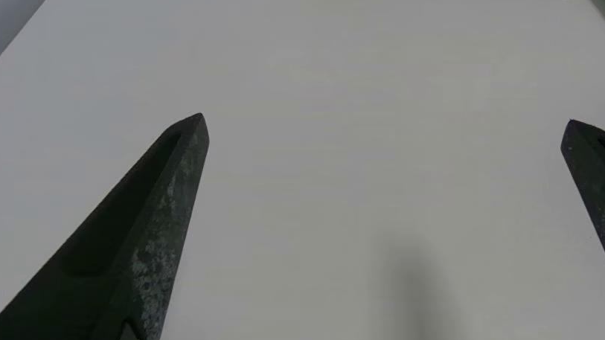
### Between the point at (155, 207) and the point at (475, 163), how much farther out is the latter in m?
Roughly 0.126m.

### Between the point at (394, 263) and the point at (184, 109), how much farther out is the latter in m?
Roughly 0.089m.

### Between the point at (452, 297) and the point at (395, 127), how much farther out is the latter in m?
Roughly 0.065m.

